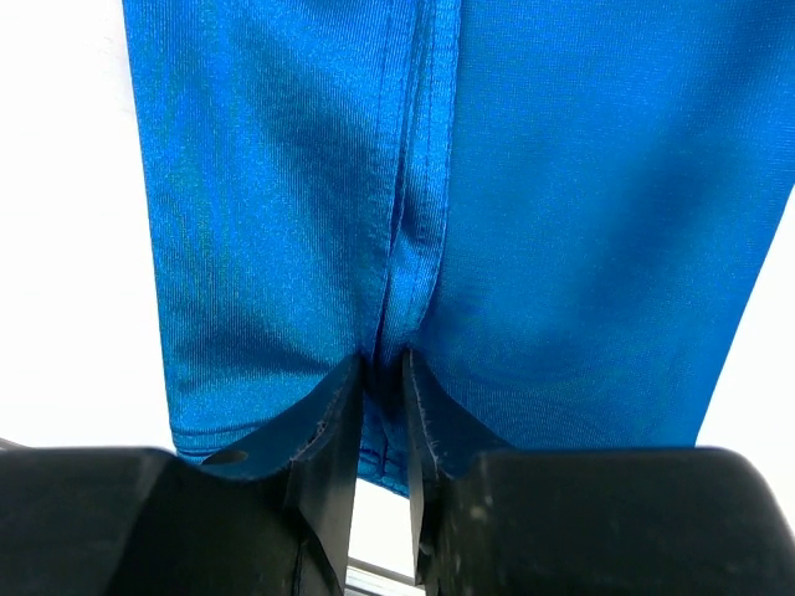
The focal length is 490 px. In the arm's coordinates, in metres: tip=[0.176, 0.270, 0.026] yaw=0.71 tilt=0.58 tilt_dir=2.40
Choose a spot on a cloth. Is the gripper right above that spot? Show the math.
Cloth: at (531, 193)
Spot straight below the gripper: (382, 364)
Error right in the picture ≈ 0.041 m
Error up in the picture ≈ 0.051 m
Picture right, in the arm's axes = (cos(yaw), sin(yaw)) = (cos(0.71), sin(0.71)) = (0.758, 0.652)
Picture up, in the arm's axes = (-sin(yaw), cos(yaw)) = (-0.652, 0.758)
Move = error right · picture right + error up · picture up = 0.041 · (0.758, 0.652) + 0.051 · (-0.652, 0.758) = (-0.002, 0.065) m
New position = tip + move = (0.176, 0.270) + (-0.002, 0.065) = (0.174, 0.335) m
Distance to move = √((-0.002)² + 0.065²) = 0.065 m
Lined up (within 0.02 m)? 0.065 ≥ 0.02, so no
